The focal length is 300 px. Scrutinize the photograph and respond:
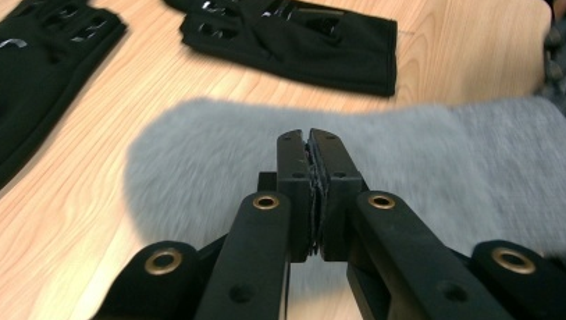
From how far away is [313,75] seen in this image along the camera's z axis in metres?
0.244

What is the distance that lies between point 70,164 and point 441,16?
1.184 feet

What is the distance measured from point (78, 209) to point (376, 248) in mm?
190

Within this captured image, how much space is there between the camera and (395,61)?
9.86 inches

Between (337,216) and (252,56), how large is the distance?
19.6cm

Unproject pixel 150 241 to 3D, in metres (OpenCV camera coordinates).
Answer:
(-0.076, 0.047, 0.173)

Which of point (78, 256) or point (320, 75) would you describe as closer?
point (78, 256)

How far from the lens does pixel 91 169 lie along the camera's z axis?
0.199m

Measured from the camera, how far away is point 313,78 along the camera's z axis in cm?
24.3

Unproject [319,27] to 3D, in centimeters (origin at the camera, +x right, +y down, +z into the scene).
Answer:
(3.2, -11.6, 26.3)

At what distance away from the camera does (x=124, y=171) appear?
0.652 ft

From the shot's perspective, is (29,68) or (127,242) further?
(29,68)

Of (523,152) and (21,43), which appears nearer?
(523,152)

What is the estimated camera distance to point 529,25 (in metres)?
0.313

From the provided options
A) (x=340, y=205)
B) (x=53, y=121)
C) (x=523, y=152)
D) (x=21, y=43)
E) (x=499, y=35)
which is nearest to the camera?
(x=340, y=205)

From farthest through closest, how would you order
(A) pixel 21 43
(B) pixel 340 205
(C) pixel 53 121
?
1. (A) pixel 21 43
2. (C) pixel 53 121
3. (B) pixel 340 205

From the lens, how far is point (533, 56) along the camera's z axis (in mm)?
289

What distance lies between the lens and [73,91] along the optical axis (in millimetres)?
222

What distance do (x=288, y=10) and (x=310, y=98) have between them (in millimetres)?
96

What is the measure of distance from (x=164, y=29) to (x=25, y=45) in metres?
0.103

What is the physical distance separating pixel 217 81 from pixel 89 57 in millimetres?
99

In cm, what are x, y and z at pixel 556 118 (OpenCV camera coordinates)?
(15.6, -2.3, 16.9)

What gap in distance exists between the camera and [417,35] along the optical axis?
0.293 metres
